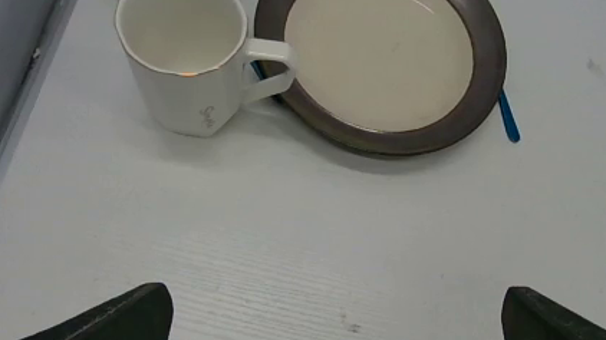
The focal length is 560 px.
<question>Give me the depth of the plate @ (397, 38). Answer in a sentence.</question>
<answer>I'd estimate 51.5 cm.</answer>
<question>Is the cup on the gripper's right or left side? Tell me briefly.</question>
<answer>Should be left.</answer>
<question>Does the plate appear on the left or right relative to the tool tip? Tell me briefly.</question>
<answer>Right, no doubt.</answer>
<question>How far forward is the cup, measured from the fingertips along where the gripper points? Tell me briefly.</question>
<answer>27.4 cm.</answer>
